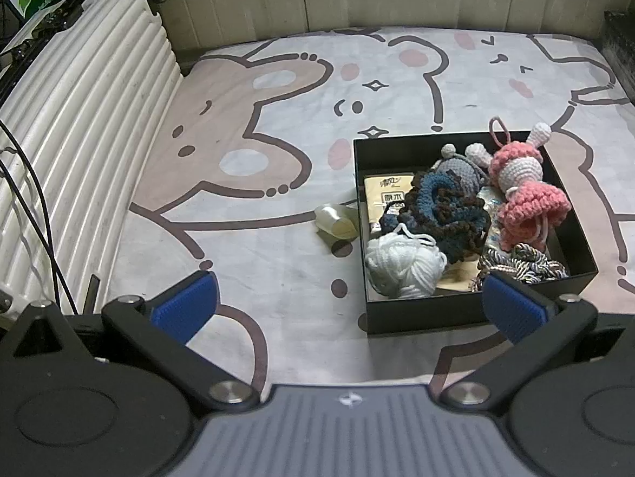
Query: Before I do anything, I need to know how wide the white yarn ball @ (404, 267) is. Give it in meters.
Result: 0.060 meters
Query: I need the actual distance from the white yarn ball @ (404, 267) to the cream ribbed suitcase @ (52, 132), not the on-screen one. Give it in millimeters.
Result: 354 millimeters
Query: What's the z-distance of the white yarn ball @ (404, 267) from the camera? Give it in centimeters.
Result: 28.8 centimeters
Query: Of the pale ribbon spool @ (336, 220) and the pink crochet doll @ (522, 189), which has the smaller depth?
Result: the pink crochet doll
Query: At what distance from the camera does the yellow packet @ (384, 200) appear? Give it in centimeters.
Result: 39.2 centimeters
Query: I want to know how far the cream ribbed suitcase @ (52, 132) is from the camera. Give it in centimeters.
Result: 32.1 centimeters
